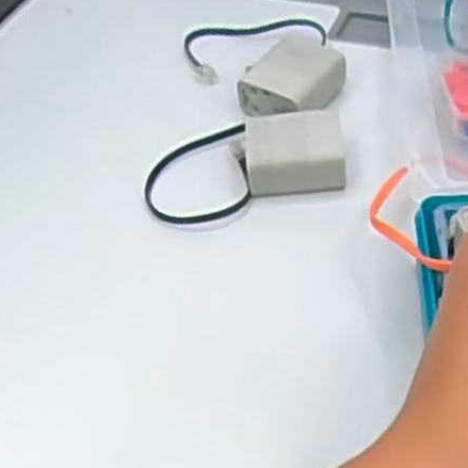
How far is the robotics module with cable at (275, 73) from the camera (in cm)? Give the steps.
Endpoints: (196, 72), (345, 58)
True size ≈ 8.9 cm
Size in the image = √((345 − 196)² + (72 − 58)²) = 150 px
Focal length ≈ 820 px
Distance from the camera = focal length × true size / size in the image = 820 × 8.9 / 150 = 48.7 cm
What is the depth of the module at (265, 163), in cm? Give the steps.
Endpoints: (143, 193), (343, 141)
True size ≈ 11.0 cm
Size in the image = √((343 − 143)² + (193 − 141)²) = 207 px
Distance from the camera = focal length × true size / size in the image = 820 × 11.0 / 207 = 43.6 cm
